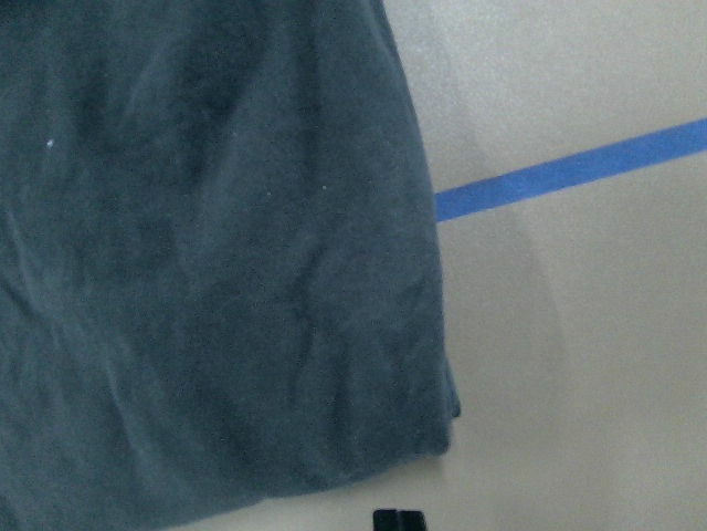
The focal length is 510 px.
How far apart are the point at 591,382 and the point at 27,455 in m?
0.204

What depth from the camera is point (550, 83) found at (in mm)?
171

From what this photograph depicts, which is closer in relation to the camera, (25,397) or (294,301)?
(294,301)

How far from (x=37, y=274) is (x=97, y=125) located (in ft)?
0.184

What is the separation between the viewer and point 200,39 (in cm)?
16.4

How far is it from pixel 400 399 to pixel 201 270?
0.076m

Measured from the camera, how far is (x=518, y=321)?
0.174 m

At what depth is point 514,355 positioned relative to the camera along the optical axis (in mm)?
174

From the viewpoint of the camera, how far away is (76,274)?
0.568ft

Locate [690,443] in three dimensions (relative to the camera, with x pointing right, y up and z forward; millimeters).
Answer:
(110, -59, 166)

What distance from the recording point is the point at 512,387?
174 millimetres

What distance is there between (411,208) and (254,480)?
106 mm

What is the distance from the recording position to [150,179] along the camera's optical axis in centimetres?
17.1

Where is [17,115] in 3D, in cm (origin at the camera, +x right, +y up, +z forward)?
(-11.8, 5.2, 17.8)

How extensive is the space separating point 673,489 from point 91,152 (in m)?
0.225

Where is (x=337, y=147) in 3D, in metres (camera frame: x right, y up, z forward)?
(-0.005, 0.036, 0.160)

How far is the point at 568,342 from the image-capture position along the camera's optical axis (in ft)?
0.562

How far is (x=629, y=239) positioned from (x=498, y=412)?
2.83 inches

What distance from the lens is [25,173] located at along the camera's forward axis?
0.582 ft
